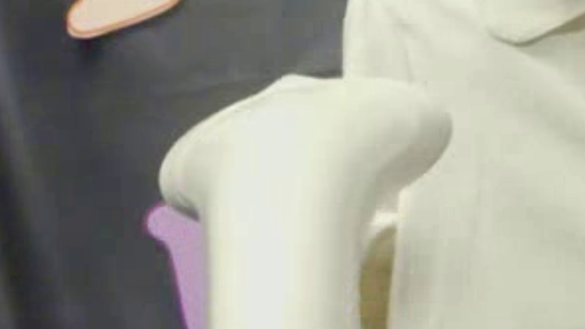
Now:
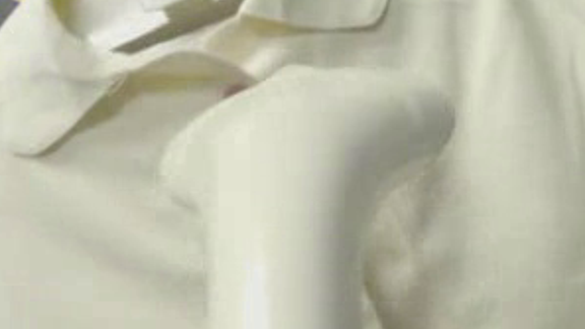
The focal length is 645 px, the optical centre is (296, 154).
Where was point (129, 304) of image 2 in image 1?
out of view
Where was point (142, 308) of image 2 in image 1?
out of view
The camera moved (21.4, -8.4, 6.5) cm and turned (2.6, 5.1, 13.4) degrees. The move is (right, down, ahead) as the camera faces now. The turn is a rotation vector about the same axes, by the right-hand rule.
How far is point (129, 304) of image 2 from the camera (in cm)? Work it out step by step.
In image 1: out of view, so can't triangulate
Estimated depth ≈ 28.8 cm
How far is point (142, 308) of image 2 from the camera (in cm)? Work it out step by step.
In image 1: out of view, so can't triangulate
Estimated depth ≈ 28.7 cm
